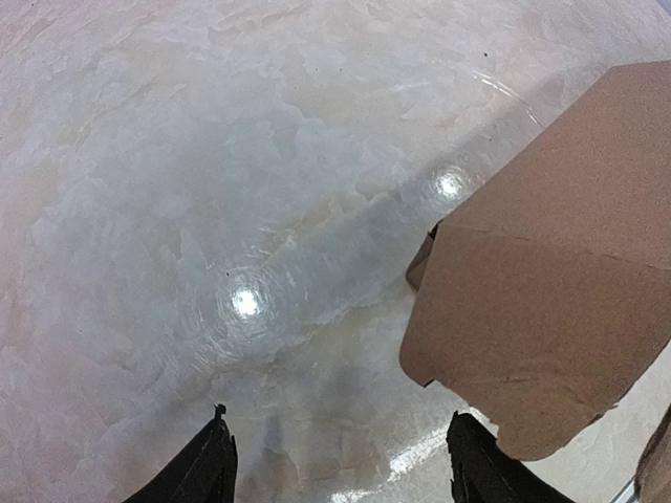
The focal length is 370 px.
Input: Camera distance of pixel <253, 480>, in centimeters? Answer in a sentence.
Output: Its depth is about 14.0 cm.
Input: What is the distance between the camera and pixel <189, 398>, in centimeters? Answer in a sentence.
Output: It's roughly 14.7 cm from the lens.
Input: What's the depth of pixel <108, 66> in this frame, in centimeters? Answer in a sentence.
Output: Pixel <108, 66> sits about 19.1 cm away.
Input: Work out how far pixel <420, 34> is from the camera's viewpoint. Answer in centimeters. Answer in a sentence.
Output: That's 21.6 cm.
Input: Does pixel <393, 133> appear closer to the camera than pixel <291, 302> in this picture?
Output: Nope
Input: Based on this photo, what's the distance between pixel <393, 133> and pixel <253, 480>, in centimeters? Answer in a sentence.
Output: They're about 18.5 cm apart.
Input: Compute the depth of pixel <271, 371> in camera coordinates. Answer in centimeters. Tell me briefly.
Output: About 15.4 cm from the camera.
